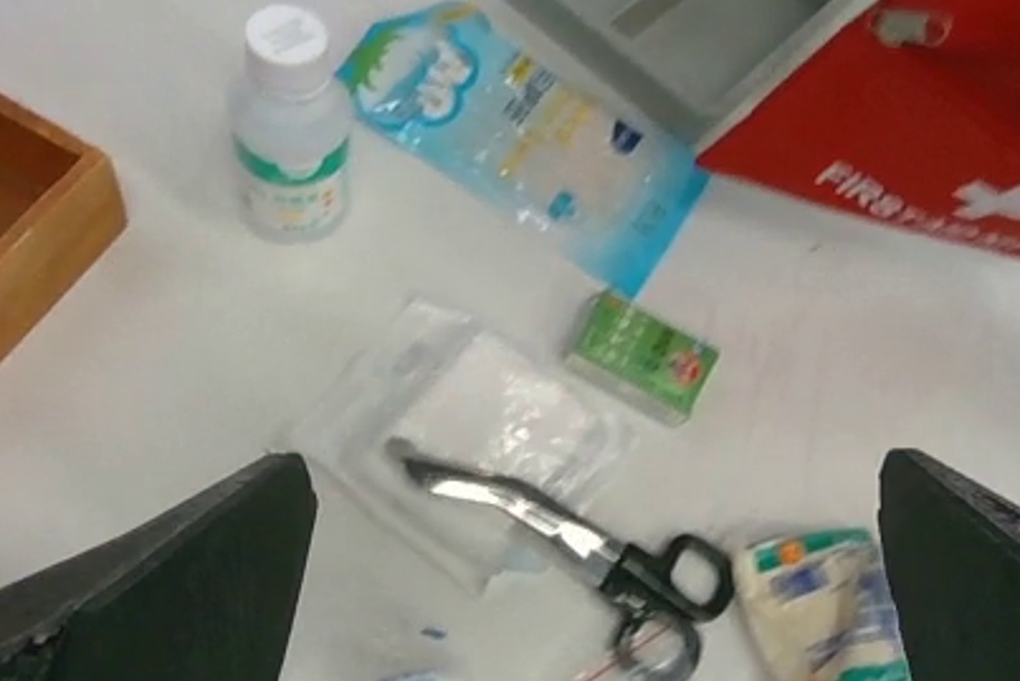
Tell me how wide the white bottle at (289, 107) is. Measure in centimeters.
4.3 cm.
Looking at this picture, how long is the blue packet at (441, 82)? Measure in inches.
6.7 in.
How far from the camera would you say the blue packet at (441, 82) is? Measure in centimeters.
45.4 cm.
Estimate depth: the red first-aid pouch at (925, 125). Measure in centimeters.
35.3 cm.
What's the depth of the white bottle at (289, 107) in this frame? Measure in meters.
0.354 m.
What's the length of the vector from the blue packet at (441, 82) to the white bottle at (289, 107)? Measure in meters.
0.112 m.
